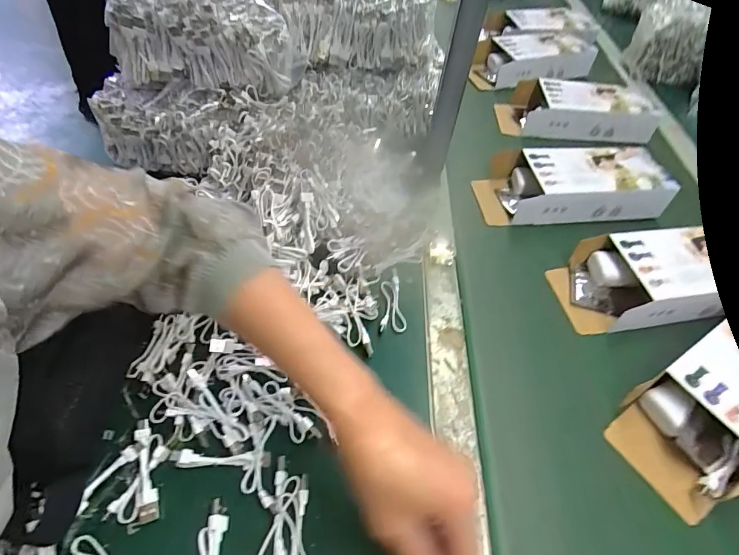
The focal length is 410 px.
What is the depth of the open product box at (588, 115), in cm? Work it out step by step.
Edge pixels: (494, 105), (661, 117)
Real span ≈ 29.3 cm
Span in the image = √((661 − 494)² + (117 − 105)²) = 167 px
Distance from the camera = focal length × real span ÷ span in the image = 410 × 29.3 ÷ 167 = 71.9 cm
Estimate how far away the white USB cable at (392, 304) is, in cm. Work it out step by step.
Edge pixels: (395, 267), (393, 331)
Real span ≈ 7.1 cm
Span in the image = √((395 − 393)² + (331 − 267)²) = 64 px
Distance from the camera = focal length × real span ÷ span in the image = 410 × 7.1 ÷ 64 = 45.5 cm
